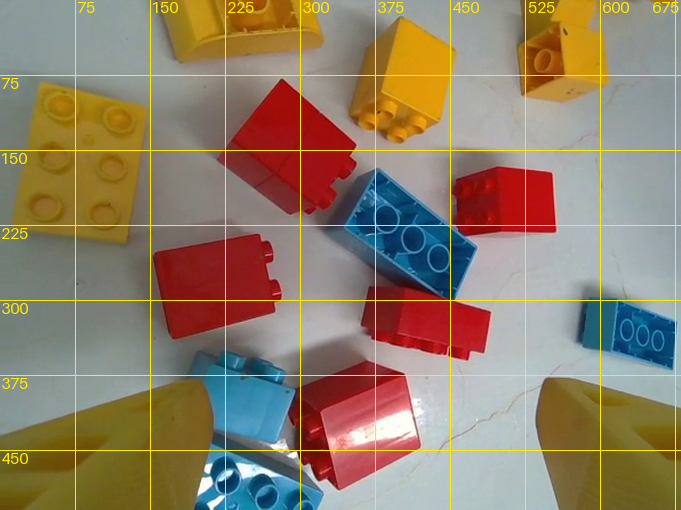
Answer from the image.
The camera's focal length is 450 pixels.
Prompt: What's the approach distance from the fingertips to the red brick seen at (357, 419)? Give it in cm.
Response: Around 5 cm

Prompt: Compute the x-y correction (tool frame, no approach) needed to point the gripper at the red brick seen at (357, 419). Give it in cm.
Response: 1 cm to the left, 6 cm down

